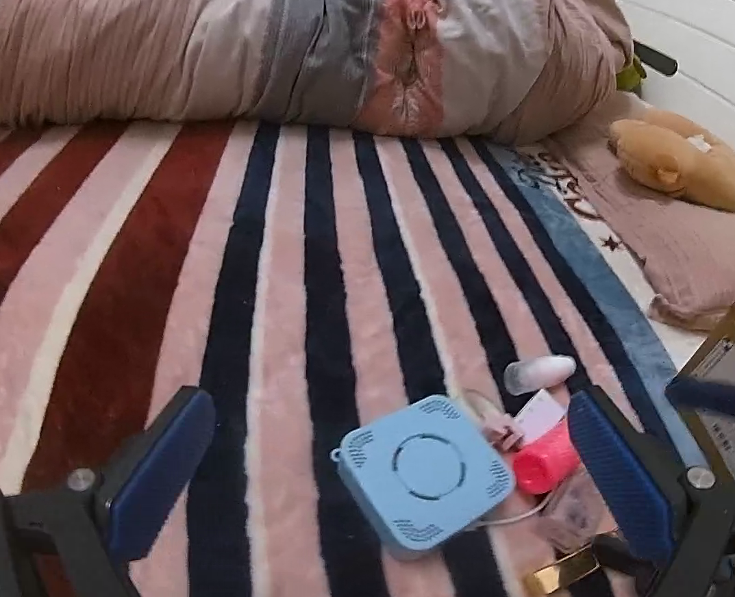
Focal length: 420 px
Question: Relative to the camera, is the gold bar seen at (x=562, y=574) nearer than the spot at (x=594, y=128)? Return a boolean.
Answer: true

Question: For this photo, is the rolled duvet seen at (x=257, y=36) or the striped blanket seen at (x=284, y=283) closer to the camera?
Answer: the striped blanket

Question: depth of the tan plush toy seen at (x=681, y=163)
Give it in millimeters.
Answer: approximately 454 mm

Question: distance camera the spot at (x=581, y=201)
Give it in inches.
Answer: approximately 22.6 in

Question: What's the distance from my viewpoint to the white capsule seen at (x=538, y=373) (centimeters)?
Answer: approximately 29.8 cm

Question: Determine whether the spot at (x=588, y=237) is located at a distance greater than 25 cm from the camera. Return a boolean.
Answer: true

